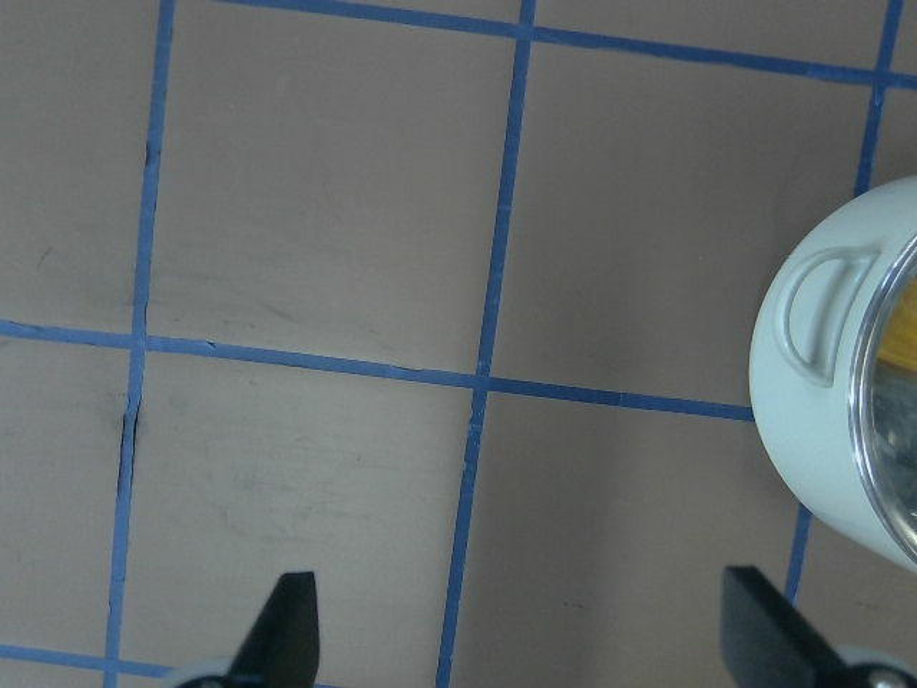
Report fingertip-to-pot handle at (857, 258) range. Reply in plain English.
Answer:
Looks like 294 mm.
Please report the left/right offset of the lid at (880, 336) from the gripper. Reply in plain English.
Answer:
Just about 199 mm right.
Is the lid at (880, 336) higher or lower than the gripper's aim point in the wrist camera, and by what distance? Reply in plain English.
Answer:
Just 44 mm up.
